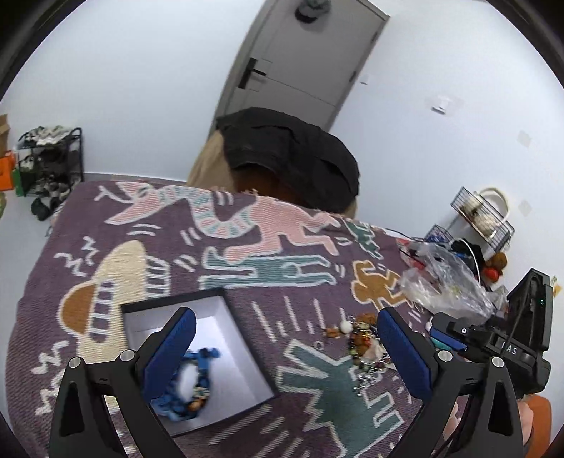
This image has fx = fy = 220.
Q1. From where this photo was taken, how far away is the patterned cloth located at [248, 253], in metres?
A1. about 0.334 m

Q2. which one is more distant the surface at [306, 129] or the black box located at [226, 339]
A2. the surface at [306, 129]

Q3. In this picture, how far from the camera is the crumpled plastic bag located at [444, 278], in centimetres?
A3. about 41.2 cm

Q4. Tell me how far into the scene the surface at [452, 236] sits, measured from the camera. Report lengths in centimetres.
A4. about 73.7 cm

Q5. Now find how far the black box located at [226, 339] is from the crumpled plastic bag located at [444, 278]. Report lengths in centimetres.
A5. about 49.4 cm

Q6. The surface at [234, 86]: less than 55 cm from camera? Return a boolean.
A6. false

